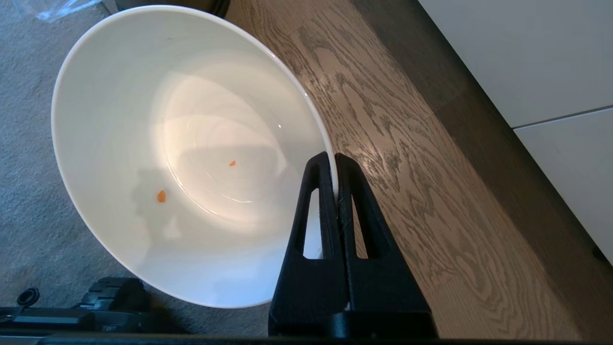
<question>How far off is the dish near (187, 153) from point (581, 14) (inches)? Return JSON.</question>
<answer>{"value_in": 16.7}</answer>
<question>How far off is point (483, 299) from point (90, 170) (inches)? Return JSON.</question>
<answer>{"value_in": 29.4}</answer>
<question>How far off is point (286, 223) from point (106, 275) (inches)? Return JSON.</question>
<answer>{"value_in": 24.2}</answer>
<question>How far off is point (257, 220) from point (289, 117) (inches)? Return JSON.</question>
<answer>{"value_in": 2.5}</answer>
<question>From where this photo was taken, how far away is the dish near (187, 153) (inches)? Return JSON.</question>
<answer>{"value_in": 6.7}</answer>
